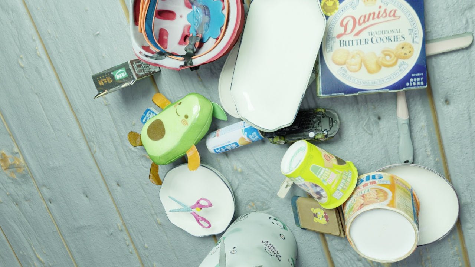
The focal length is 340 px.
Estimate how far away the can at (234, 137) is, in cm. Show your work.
Edges: (206, 147), (258, 130)
Physical size across the line of sight ≈ 12.4 cm
Size in the image = √((258 - 206)² + (147 - 130)²) = 55 px
Depth = focal length × physical size / size in the image = 340 × 12.4 / 55 = 76.7 cm
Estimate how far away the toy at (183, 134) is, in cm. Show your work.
Edges: (204, 97), (149, 179)
Physical size across the line of sight ≈ 22.6 cm
Size in the image = √((204 - 149)² + (179 - 97)²) = 99 px
Depth = focal length × physical size / size in the image = 340 × 22.6 / 99 = 77.6 cm
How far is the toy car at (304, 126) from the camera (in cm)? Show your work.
Edges: (260, 132), (339, 124)
Physical size across the line of sight ≈ 16.8 cm
Size in the image = √((339 - 260)² + (132 - 124)²) = 79 px
Depth = focal length × physical size / size in the image = 340 × 16.8 / 79 = 72.3 cm
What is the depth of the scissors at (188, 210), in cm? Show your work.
Edges: (168, 196), (210, 226)
Physical size across the line of sight ≈ 12.9 cm
Size in the image = √((210 - 168)² + (226 - 196)²) = 52 px
Depth = focal length × physical size / size in the image = 340 × 12.9 / 52 = 84.3 cm
